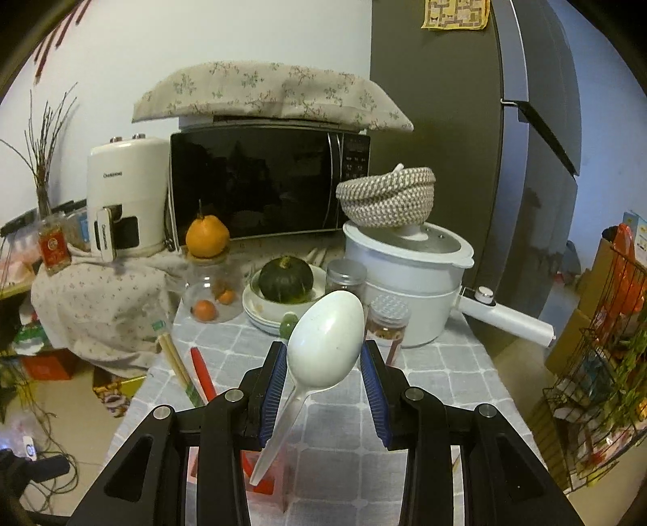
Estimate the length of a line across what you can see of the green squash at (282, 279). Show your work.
Physical span ≈ 9.8 cm
Edges: (258, 279), (313, 279)
Apparent span = 313 - 258 = 55 px
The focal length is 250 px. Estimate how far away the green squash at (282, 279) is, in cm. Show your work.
Depth = focal length × physical span / apparent span = 250 × 9.8 / 55 = 44.5 cm
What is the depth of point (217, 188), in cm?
43.6
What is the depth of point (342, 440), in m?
0.264
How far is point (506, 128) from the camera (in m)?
0.346
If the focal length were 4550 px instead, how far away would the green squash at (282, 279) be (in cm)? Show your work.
Depth = focal length × physical span / apparent span = 4550 × 9.8 / 55 = 810.7 cm
